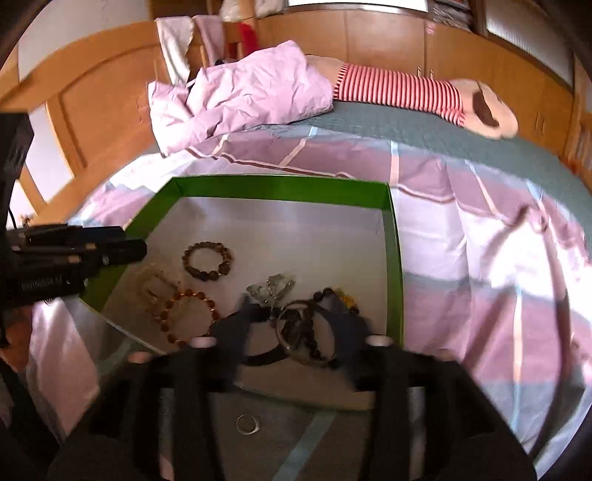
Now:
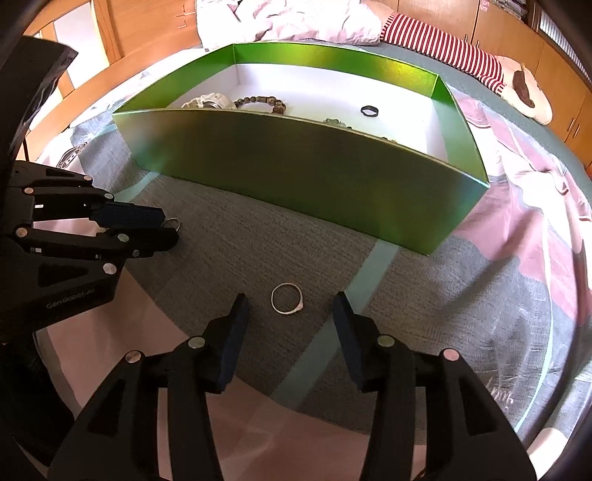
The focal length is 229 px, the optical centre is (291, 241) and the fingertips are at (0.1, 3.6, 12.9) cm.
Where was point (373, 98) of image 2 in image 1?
[320, 224]
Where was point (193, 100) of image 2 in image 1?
[145, 270]
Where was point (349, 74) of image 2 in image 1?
[292, 203]
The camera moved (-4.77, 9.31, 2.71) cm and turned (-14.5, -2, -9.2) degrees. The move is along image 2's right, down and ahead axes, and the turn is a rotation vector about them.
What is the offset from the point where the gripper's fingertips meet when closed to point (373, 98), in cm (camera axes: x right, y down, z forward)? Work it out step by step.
Match in image 1: (320, 224)
Lens distortion: too large to triangulate
Depth ≈ 22.4 cm
Right of the camera ≈ 9.8 cm
Down from the camera ≈ -17.3 cm
Offset = (right, down, depth) − fingertips = (9.8, -17.3, 22.4) − (0.1, 3.6, 12.9) = (9.7, -20.9, 9.5) cm
Between the fingers? no
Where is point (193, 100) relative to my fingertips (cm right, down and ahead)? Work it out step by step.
Match in image 1: (145, 270)
Lens distortion: too large to triangulate
Depth ≈ 17.9 cm
Right of the camera ≈ -9.7 cm
Down from the camera ≈ -14.0 cm
Offset = (right, down, depth) − fingertips = (-9.7, -14.0, 17.9) − (0.1, 3.6, 12.9) = (-9.8, -17.6, 5.0) cm
Between the fingers? no
